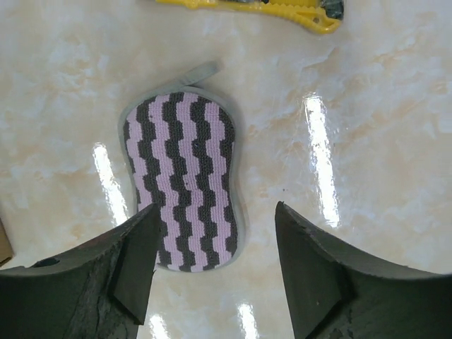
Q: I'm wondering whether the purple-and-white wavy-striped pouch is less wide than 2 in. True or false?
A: false
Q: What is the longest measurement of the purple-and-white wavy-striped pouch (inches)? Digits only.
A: 5.6
